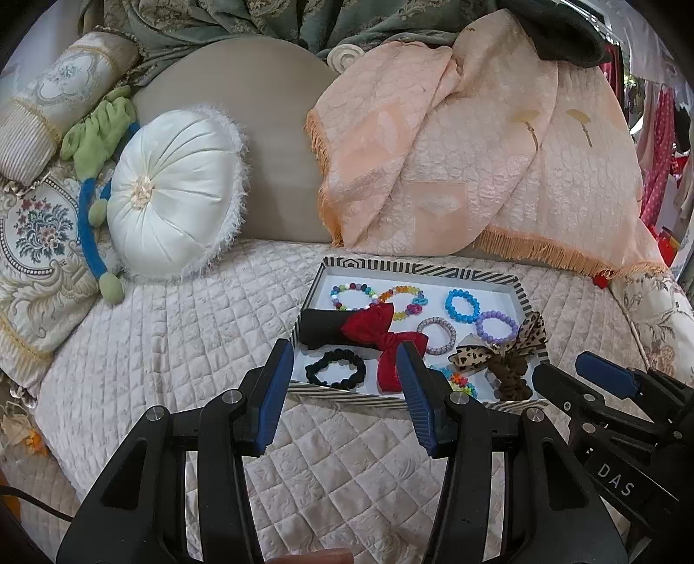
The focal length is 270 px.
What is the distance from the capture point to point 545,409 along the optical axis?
24.1 centimetres

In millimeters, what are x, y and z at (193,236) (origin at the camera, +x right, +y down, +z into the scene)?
(-273, -87, 428)

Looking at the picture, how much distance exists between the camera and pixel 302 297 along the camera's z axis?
0.42 meters

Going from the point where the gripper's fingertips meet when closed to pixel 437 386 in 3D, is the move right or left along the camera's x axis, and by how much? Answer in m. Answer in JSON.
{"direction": "right", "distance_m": 0.033}

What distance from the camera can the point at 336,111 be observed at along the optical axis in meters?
0.43

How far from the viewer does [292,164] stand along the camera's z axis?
19.69 inches

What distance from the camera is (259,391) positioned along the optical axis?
80 mm

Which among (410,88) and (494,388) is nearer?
(494,388)

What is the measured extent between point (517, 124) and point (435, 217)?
253mm

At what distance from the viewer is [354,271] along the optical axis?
17.47 inches

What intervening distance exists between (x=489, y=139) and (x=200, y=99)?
62.6 cm

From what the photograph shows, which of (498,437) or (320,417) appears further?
(320,417)

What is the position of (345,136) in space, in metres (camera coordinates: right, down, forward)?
(0.004, -0.262, 0.426)

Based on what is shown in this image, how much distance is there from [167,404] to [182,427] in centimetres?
29.3

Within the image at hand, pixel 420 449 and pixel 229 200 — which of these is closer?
pixel 420 449

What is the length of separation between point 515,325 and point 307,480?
349mm

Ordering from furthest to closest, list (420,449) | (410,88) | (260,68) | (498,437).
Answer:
(260,68)
(410,88)
(420,449)
(498,437)

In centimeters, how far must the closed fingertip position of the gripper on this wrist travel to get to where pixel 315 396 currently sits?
17.8

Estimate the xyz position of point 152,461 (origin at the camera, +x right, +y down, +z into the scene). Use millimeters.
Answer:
(-51, 47, 46)

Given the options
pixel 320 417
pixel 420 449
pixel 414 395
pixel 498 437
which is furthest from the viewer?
pixel 320 417

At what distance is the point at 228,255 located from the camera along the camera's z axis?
1.748ft

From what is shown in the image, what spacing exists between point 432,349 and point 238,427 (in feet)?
0.98

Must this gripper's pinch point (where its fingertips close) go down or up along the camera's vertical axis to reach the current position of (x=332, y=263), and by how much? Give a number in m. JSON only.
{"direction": "up", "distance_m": 0.069}

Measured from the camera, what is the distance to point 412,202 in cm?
45.9

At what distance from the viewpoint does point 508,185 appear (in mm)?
371

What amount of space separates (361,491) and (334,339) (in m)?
0.18

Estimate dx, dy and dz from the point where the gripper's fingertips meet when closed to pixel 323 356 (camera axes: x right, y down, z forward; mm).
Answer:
(-24, 54, 190)
